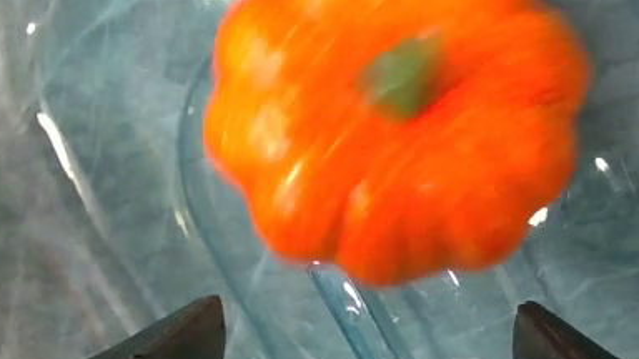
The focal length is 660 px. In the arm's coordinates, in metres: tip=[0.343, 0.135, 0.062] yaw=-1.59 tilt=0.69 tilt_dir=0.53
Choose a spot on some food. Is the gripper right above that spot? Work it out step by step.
Food: at (401, 87)
Going straight down, the gripper lands at: (439, 249)
Error right in the picture: about 0.012 m (as if seen from straight overhead; perspective puts the point's pixel left of the landing spot)
Error up in the picture: about 0.052 m
Picture right, in the arm's axes = (cos(yaw), sin(yaw)) = (cos(-1.59), sin(-1.59)) = (-0.019, -1.000)
Picture up, in the arm's axes = (-sin(yaw), cos(yaw)) = (1.000, -0.019)
Move = error right * picture right + error up * picture up = 0.012 * (-0.019, -1.000) + 0.052 * (1.000, -0.019) = (0.052, -0.013) m
Target = tip + move = (0.343, 0.135) + (0.052, -0.013) = (0.395, 0.122) m
Length of the move = sqrt(0.052^2 + (-0.013)^2) = 0.054 m
Lined up (within 0.02 m)? 0.054 >= 0.02, so no
